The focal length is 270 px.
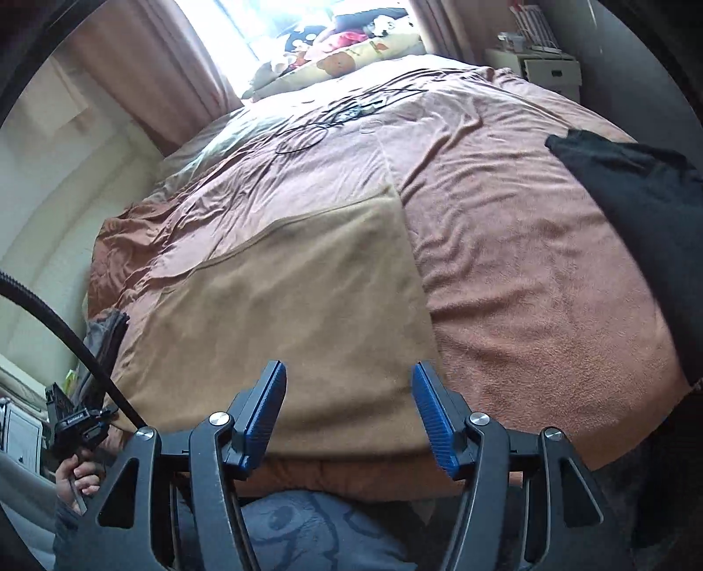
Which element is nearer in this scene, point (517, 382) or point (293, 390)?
point (517, 382)

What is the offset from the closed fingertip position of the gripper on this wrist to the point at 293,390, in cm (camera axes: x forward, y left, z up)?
(10.4, 5.0, -4.6)

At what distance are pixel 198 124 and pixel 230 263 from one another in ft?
5.01

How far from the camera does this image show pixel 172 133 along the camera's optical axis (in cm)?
126.8

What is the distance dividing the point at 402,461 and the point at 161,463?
16.5 cm

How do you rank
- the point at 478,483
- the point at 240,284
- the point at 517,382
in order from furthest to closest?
the point at 240,284 → the point at 517,382 → the point at 478,483

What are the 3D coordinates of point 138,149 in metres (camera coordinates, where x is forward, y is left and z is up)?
(1.225, 1.380, 0.972)

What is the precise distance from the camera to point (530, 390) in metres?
0.16

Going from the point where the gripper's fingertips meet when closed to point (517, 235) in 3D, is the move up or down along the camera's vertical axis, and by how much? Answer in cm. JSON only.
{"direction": "up", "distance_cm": 9.8}

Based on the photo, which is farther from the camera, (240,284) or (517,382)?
(240,284)

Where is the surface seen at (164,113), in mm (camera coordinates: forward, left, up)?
(1153, 1148, 1144)

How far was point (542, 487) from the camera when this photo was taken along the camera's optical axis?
0.05m

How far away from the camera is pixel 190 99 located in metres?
1.14

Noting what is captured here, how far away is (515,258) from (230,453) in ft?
0.84

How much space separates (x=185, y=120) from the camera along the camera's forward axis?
1230mm

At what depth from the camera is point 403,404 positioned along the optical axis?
19.1 centimetres

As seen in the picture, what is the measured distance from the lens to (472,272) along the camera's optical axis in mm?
235

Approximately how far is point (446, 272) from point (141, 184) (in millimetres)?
1796

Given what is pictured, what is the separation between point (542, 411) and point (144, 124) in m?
2.16

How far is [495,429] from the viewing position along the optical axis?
0.07m

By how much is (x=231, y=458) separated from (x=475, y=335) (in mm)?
192

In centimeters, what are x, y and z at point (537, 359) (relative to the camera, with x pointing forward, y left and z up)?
(16.9, -14.0, -4.7)

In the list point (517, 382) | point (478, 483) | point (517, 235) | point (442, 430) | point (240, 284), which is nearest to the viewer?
point (478, 483)

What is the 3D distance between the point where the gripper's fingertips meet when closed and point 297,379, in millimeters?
125

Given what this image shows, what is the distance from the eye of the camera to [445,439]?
0.08m

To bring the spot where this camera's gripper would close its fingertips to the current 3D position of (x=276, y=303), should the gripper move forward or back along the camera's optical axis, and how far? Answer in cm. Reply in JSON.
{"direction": "forward", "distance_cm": 18.0}
